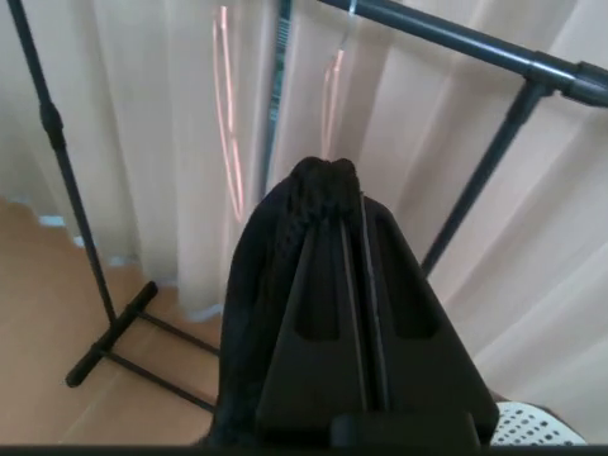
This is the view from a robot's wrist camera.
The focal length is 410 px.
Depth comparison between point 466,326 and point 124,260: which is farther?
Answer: point 124,260
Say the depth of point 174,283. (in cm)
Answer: approx. 152.2 cm
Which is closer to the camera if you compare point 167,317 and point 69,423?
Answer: point 69,423
